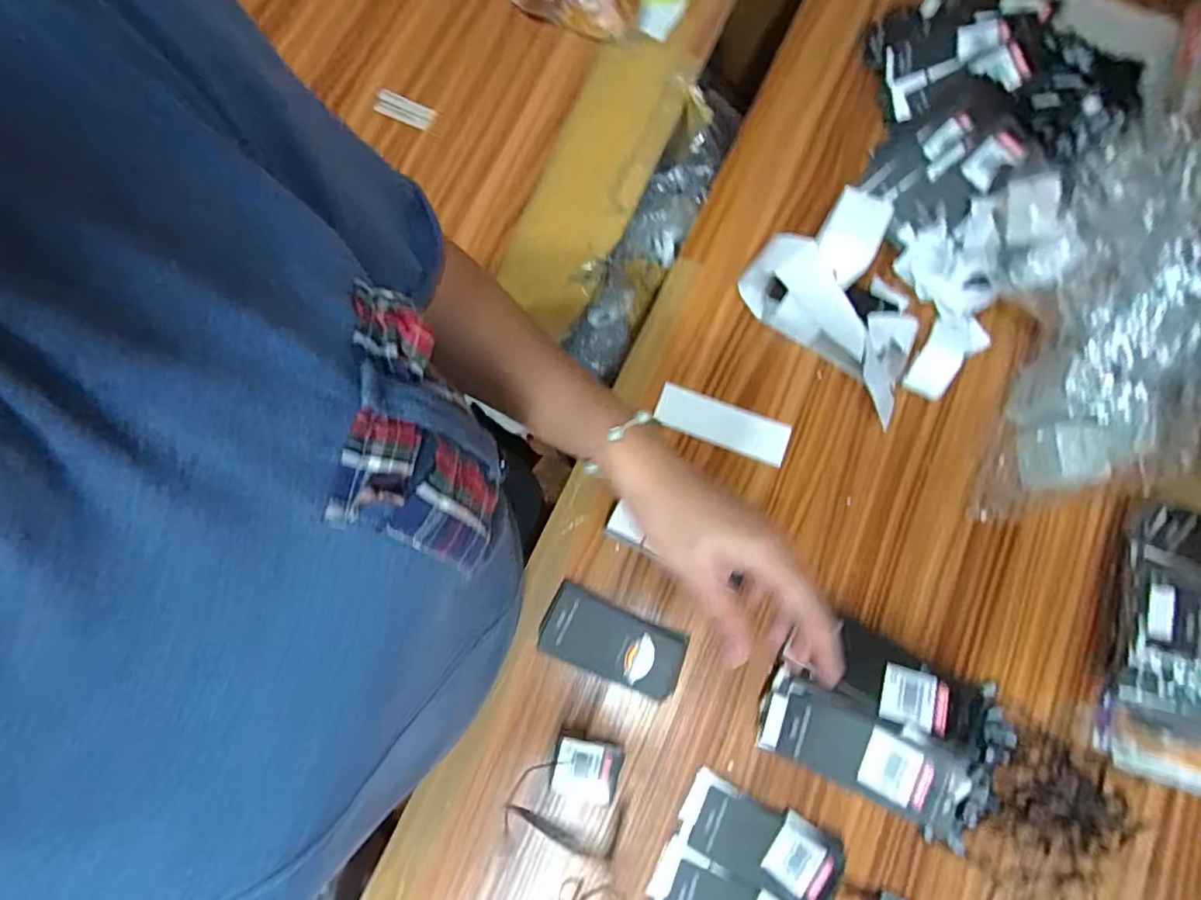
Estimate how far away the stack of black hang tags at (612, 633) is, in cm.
47.3
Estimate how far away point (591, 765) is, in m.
0.447
